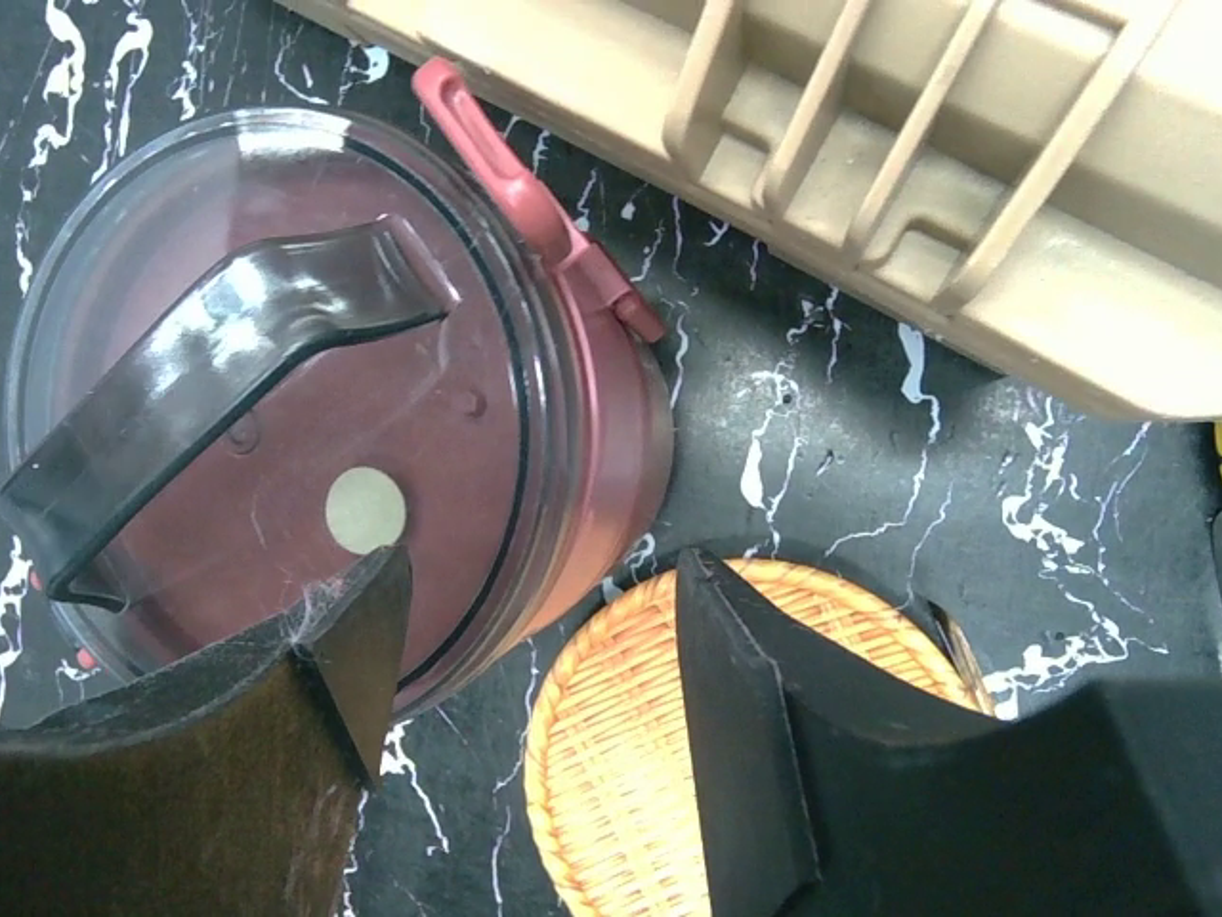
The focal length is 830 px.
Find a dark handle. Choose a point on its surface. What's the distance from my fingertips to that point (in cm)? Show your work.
Where the fingertips would meet: pixel (536, 566), depth ≈ 14.9 cm
Dark handle: pixel (312, 295), depth ≈ 14.8 cm
Ahead = object depth - fingertip depth = 14.8 - 14.9 = -0.1 cm
Right of the fingertips ≈ -4.0 cm
Down from the fingertips ≈ -4.9 cm
Distance = sqrt(ahead^2 + right^2 + down^2) = sqrt((-0.1)^2 + (-4.0)^2 + (-4.9)^2) = 6.3 cm
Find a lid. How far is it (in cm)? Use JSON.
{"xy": [237, 348], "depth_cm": 14.5}
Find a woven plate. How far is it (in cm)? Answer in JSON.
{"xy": [610, 753], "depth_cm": 33.6}
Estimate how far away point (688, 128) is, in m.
0.141
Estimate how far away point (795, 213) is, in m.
0.151
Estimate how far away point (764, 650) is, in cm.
9.3
